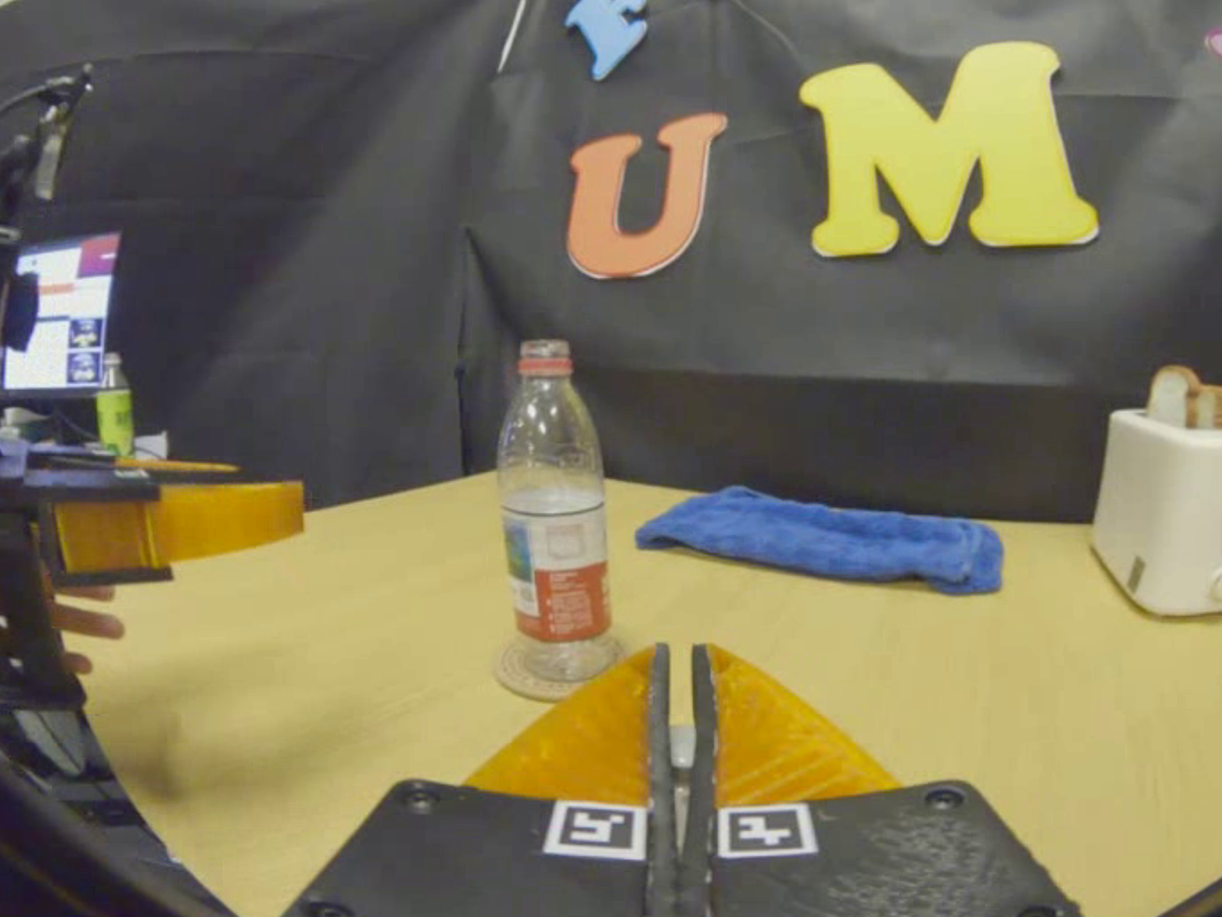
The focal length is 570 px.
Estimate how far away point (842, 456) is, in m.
0.659
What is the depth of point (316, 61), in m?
0.848
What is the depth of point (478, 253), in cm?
101.0
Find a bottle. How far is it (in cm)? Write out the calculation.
Position in the image: (551, 458)
Edge pixels: (502, 517), (603, 514)
Apparent size = sqrt((603 - 502)^2 + (517 - 514)^2) = 101 px
Physical size ≈ 5.3 cm
Distance = focal length * physical size / apparent size = 570 * 5.3 / 101 = 29.9 cm
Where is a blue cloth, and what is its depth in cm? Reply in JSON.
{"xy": [743, 524], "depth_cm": 55.1}
